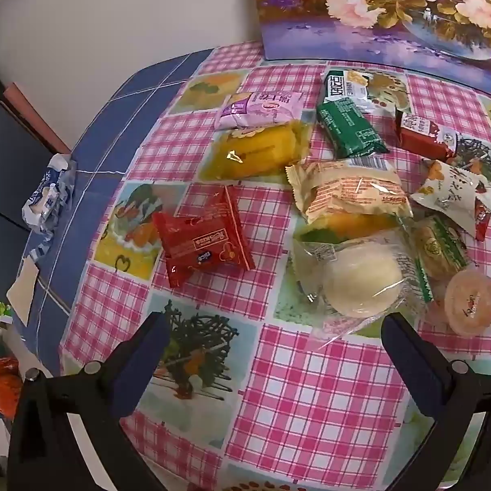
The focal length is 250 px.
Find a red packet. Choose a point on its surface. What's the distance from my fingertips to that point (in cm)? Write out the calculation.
Where the fingertips would meet: pixel (274, 307), depth ≈ 13.1 cm
Red packet: pixel (195, 243), depth ≈ 19.3 cm
Ahead = object depth − fingertip depth = 19.3 − 13.1 = 6.2 cm
Right of the fingertips ≈ -6.3 cm
Down from the fingertips ≈ -3.4 cm
Distance = √(ahead² + right² + down²) = √(6.2² + (-6.3)² + (-3.4)²) = 9.5 cm
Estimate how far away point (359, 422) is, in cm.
14.8
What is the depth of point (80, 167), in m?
0.372
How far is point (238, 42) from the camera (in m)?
0.417
